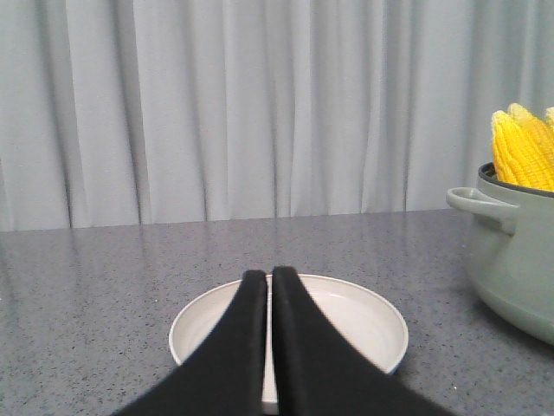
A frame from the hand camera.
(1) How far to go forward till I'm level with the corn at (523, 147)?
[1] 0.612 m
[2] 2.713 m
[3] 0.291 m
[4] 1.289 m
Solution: [3] 0.291 m
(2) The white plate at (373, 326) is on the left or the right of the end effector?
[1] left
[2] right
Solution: [2] right
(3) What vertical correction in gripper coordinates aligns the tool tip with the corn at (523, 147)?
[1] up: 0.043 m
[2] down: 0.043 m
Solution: [2] down: 0.043 m
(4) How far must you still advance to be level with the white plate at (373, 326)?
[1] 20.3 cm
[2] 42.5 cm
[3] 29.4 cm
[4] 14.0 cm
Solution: [1] 20.3 cm
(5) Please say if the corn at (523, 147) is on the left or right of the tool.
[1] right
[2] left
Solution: [1] right
